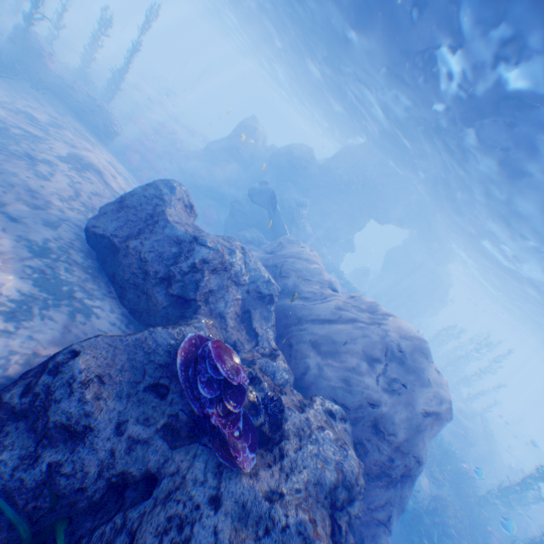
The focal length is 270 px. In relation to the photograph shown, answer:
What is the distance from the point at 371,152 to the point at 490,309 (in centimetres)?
4760

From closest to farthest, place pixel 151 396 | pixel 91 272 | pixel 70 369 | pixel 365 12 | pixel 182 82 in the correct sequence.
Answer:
pixel 70 369 → pixel 151 396 → pixel 91 272 → pixel 365 12 → pixel 182 82

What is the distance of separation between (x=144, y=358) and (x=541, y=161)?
14.2 m

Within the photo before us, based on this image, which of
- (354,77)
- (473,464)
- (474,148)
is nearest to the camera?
(474,148)

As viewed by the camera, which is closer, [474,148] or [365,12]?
[365,12]

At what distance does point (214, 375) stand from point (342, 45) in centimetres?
1838

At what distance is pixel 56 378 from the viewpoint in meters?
3.87

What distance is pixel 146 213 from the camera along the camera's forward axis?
757 centimetres

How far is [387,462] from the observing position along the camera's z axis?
20.2ft

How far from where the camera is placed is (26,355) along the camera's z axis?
14.9 feet

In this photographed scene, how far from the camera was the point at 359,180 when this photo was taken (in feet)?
88.5

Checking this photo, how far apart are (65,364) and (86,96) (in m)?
20.0

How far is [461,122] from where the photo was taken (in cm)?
1195

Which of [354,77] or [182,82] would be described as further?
[182,82]

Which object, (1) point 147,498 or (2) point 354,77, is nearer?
(1) point 147,498

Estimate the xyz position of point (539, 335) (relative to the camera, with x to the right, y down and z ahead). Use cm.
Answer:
(3480, 824, 3541)

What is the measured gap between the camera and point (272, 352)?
6.88 meters

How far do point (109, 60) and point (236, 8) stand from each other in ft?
53.6

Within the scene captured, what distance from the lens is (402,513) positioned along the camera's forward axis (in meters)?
11.2

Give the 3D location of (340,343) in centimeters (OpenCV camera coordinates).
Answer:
(195, 204, 773)

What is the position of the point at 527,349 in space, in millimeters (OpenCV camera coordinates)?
(53908, 16415, 57406)

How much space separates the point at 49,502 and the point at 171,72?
94.7m

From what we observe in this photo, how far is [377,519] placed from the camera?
6.43 metres
